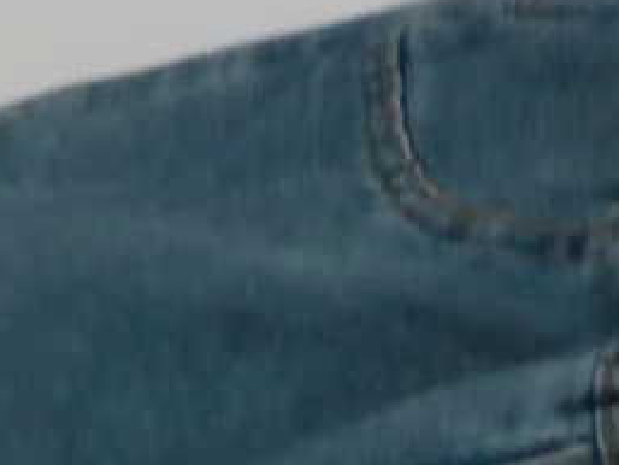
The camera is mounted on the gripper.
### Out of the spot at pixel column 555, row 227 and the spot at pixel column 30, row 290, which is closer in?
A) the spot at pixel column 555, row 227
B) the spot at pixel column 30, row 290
A

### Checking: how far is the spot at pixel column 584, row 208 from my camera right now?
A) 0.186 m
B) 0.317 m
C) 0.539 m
B

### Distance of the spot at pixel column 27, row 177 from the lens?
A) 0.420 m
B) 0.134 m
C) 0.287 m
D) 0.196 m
A

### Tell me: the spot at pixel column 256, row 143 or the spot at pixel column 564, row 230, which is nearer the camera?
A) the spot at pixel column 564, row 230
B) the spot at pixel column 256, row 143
A

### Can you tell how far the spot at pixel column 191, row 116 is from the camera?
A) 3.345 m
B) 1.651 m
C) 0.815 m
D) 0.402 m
D

